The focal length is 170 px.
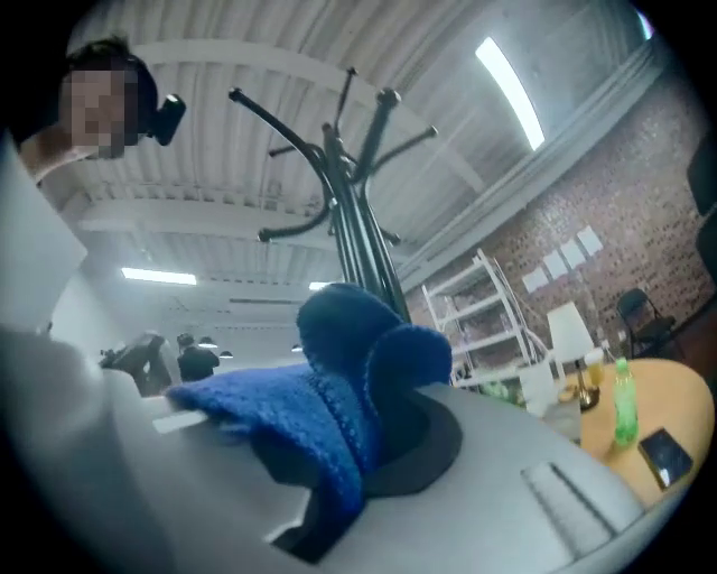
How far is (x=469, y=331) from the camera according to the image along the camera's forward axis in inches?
75.59

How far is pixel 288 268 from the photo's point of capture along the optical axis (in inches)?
122.35

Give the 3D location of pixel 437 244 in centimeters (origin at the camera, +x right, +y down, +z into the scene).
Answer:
(127.1, -64.2, 270.0)

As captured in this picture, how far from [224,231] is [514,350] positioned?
156.93 inches

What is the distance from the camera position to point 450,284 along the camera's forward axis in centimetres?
215.8

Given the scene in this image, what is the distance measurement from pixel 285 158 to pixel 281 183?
0.297m

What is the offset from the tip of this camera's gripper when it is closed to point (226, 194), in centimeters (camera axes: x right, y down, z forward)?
(-155.5, -107.0, 140.2)

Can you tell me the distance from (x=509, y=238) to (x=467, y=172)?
1.171 meters

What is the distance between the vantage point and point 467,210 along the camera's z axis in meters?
2.077

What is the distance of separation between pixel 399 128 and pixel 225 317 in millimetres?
5677

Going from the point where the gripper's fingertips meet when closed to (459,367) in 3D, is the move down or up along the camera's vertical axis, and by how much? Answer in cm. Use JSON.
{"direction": "down", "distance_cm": 133.4}

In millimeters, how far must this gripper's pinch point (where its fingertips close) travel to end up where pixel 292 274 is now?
3513

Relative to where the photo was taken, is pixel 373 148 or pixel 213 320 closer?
pixel 373 148

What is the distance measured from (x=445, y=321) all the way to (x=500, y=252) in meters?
1.329

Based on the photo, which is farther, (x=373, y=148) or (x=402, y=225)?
(x=402, y=225)

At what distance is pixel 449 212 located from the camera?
2.563 meters

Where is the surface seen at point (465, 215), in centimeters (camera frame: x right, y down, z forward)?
(148.4, -96.6, 213.1)

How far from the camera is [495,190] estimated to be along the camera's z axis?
1709 millimetres

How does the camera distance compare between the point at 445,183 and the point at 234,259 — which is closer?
the point at 445,183

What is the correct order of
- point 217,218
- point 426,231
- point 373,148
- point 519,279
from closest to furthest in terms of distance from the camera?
point 373,148, point 217,218, point 519,279, point 426,231

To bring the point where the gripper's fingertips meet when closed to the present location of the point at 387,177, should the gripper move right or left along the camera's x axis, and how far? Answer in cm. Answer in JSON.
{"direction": "right", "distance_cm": 30.5}

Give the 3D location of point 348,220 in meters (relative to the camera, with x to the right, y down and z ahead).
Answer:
(-0.016, -0.073, 0.189)

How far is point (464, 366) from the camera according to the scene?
2.359 metres

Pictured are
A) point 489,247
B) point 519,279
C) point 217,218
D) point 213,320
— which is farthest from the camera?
point 213,320

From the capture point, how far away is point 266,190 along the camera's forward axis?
1639mm

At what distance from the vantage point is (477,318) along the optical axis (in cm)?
230.7

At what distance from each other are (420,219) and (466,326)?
191.8 cm
